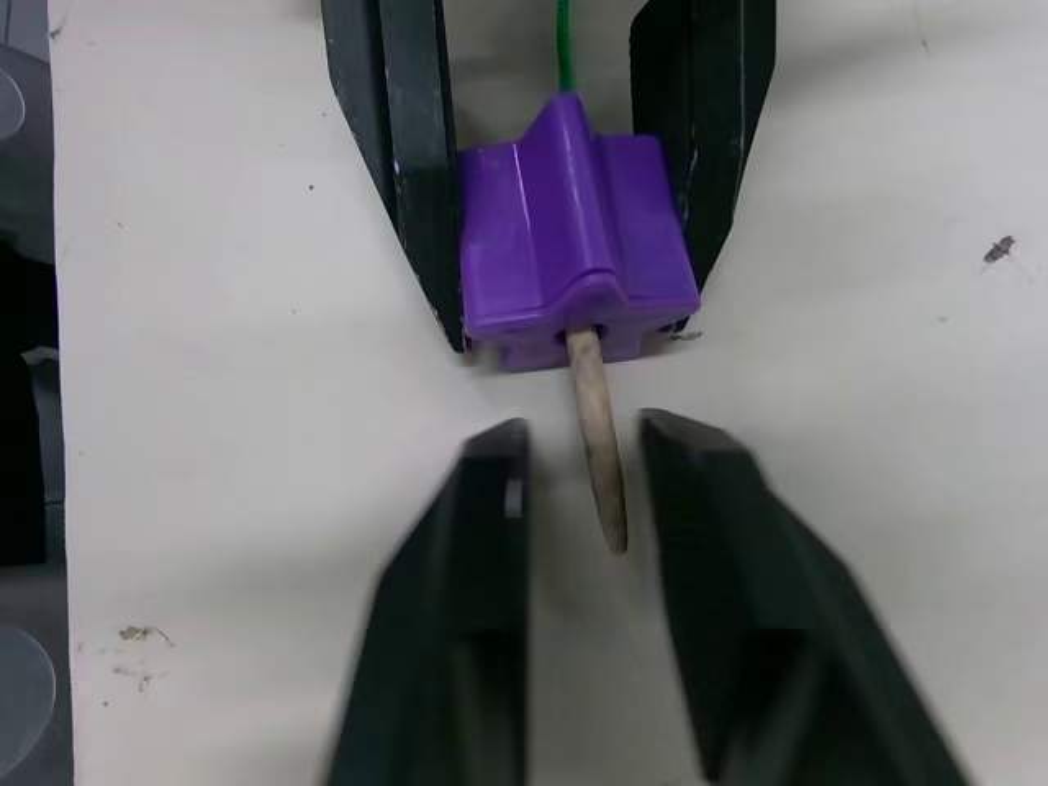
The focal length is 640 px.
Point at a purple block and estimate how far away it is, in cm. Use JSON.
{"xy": [573, 238], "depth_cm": 8.5}
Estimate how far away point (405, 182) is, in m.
0.087
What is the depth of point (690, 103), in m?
0.091
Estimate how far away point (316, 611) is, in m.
0.095
